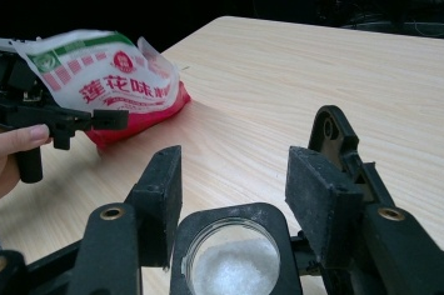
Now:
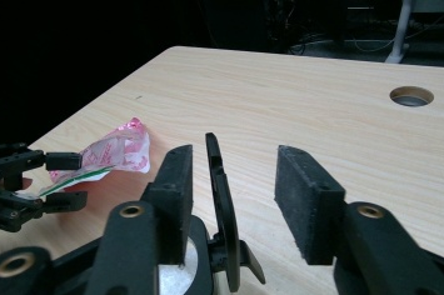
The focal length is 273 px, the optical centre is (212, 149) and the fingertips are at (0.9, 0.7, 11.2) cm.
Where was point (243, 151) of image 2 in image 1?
[305, 135]
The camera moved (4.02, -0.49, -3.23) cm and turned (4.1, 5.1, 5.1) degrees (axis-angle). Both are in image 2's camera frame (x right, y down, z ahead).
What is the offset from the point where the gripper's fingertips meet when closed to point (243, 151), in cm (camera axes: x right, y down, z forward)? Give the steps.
In image 1: (305, 135)
Lens distortion: small
Corrected for the turn = (305, 135) rotated by (-4.1, -5.1, -5.1) degrees = (278, 148)
Shift in x = 278 − 243 = 35 px
Pixels from centre = 278 − 212 = 66 px
Depth = (focal length × move right − pixels from centre × move ahead) ÷ shift = (273 × 4.02 − 66 × (-3.23)) ÷ 35 = (1097.46 − (-213.18)) ÷ 35 = 1310.64 ÷ 35 = 37.4 cm
Right of the camera = (x − centre x) × depth ÷ focal length = (243 − 212) × 37.4 ÷ 273 = 4.2 cm
Down from the camera = (y − centre y) × depth ÷ focal length = (151 − 149) × 37.4 ÷ 273 = 0.3 cm
Offset = (right, down, depth) − fingertips = (4.2, 0.3, 37.4) − (0.9, 0.7, 11.2) = (3.3, -0.4, 26.2) cm
If I closed now, would that point be between the fingertips? no
